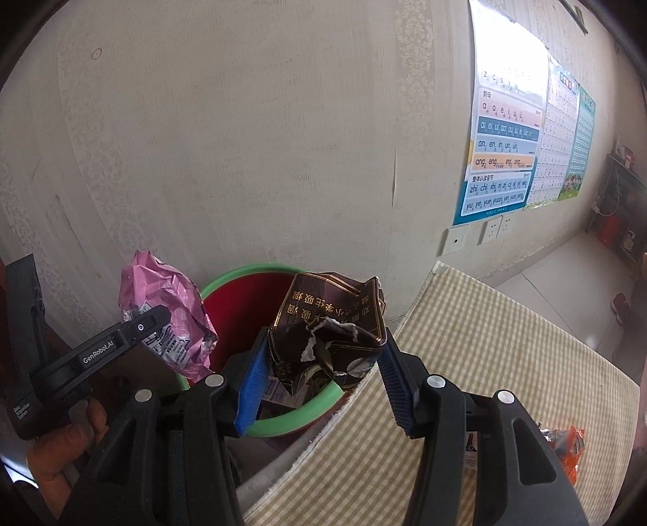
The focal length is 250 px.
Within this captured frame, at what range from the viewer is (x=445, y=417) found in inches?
2.13

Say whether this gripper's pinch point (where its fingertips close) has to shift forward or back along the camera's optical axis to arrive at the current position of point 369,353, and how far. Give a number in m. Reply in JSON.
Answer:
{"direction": "back", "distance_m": 0.036}

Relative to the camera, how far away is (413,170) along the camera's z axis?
42.4 cm

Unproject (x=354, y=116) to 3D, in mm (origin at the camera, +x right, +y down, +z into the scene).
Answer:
(46, -240, 326)

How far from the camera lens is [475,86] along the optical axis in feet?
1.06

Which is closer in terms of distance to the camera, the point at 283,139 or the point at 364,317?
the point at 364,317

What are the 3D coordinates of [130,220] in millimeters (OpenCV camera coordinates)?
(-312, -84, 305)

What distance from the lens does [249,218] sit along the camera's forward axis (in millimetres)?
385

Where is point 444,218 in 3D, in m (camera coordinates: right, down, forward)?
(0.287, -0.130, 0.535)

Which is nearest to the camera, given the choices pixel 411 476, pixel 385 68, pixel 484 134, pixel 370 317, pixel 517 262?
pixel 370 317

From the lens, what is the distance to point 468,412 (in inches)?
2.37

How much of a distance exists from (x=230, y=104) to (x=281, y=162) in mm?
118

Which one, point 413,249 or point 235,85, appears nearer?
point 235,85

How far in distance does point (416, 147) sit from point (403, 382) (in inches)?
17.27

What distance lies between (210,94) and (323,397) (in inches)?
15.18

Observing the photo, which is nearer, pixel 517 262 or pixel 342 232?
pixel 342 232

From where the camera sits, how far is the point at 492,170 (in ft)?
1.59

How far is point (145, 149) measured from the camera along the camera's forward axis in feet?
0.82

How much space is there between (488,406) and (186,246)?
1.430ft

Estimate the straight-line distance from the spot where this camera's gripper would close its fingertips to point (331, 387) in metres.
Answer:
0.12

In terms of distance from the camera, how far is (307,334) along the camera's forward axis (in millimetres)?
98

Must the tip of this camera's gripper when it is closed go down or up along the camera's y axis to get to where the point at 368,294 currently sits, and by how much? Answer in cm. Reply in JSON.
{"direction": "up", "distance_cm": 2.6}

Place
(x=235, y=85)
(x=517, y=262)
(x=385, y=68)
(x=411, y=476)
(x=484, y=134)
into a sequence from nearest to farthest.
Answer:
1. (x=411, y=476)
2. (x=235, y=85)
3. (x=385, y=68)
4. (x=484, y=134)
5. (x=517, y=262)

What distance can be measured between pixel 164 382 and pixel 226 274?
0.56 meters

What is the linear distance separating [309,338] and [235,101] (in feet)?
1.06

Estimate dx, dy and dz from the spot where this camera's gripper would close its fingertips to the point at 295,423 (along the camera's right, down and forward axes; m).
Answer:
(-0.028, 0.105, 0.073)

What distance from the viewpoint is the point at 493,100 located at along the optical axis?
0.35 m
